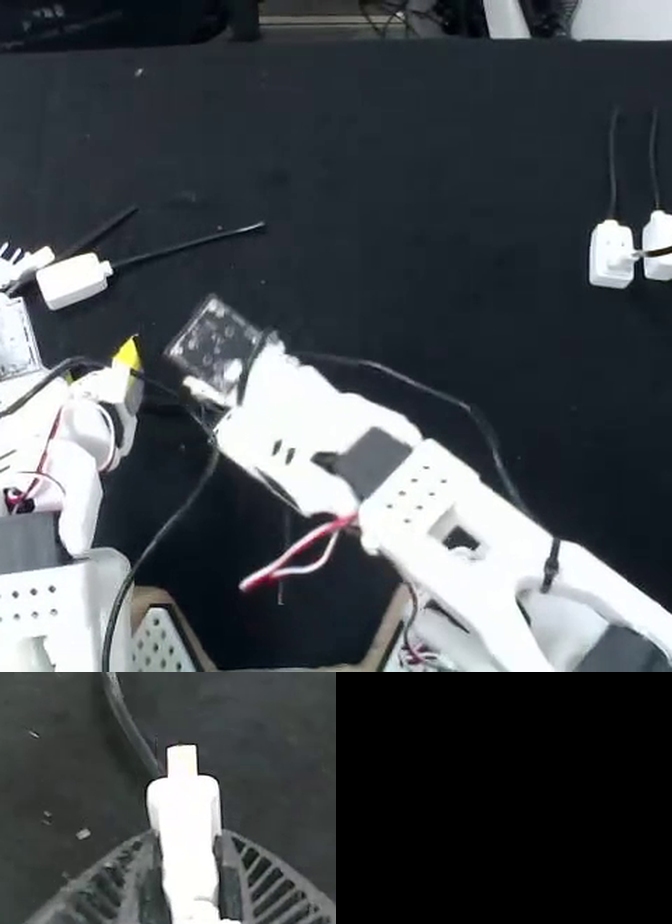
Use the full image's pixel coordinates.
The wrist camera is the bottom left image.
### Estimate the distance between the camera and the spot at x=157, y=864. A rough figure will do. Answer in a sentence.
The camera is separated from the spot at x=157, y=864 by 12 cm.

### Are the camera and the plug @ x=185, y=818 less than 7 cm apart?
No.

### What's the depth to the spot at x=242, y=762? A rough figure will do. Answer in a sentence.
The spot at x=242, y=762 appears at a camera distance of 20 cm.

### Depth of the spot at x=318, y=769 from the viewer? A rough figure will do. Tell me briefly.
The camera depth at the spot at x=318, y=769 is 20 cm.

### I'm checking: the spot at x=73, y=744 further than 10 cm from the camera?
Yes.

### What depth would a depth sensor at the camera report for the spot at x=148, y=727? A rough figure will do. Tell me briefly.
The spot at x=148, y=727 is at a depth of 20 cm.

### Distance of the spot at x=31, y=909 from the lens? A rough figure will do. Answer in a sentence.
The distance from the camera to the spot at x=31, y=909 is 19 cm.

